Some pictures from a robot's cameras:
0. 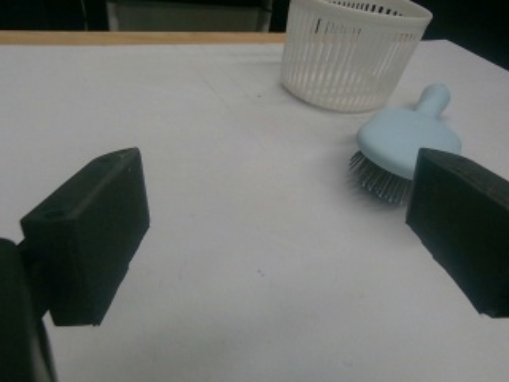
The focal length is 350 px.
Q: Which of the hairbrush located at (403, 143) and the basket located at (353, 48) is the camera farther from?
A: basket
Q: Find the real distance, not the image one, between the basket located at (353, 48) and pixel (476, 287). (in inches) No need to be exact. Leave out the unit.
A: 11
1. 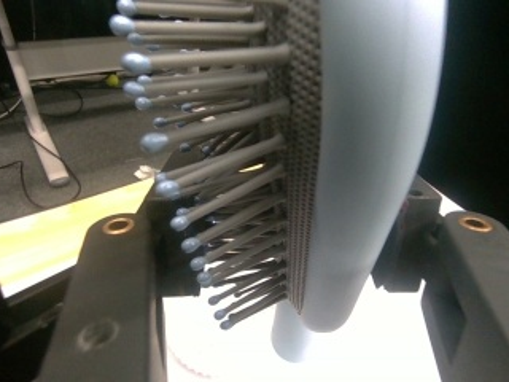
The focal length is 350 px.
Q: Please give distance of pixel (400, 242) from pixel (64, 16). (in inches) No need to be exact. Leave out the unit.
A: 65
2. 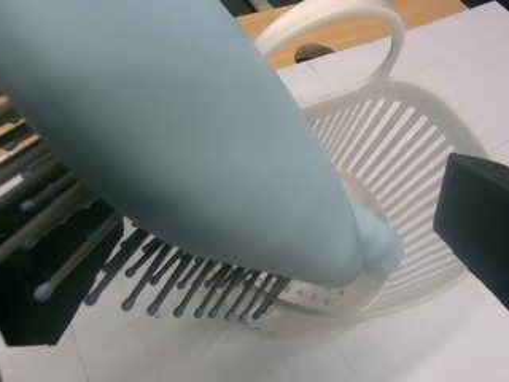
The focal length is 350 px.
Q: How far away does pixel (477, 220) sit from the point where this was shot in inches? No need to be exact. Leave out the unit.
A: 3
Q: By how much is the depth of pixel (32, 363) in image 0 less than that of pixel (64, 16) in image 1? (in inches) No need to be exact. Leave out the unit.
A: 52
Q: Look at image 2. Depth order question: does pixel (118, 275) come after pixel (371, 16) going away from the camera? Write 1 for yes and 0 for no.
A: 1
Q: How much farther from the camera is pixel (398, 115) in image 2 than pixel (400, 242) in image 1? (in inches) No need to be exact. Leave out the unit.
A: 4
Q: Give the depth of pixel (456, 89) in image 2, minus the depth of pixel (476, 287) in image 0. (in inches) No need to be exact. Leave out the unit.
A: 10
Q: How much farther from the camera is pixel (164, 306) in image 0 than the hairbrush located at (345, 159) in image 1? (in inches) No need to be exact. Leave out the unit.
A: 4
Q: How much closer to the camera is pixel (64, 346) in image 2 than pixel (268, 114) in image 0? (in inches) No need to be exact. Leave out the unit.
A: 6
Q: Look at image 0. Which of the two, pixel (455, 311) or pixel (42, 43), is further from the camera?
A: pixel (42, 43)
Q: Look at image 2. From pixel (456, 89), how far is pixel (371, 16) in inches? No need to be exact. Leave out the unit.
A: 10
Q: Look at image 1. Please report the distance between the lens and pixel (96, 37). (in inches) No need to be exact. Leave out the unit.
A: 58
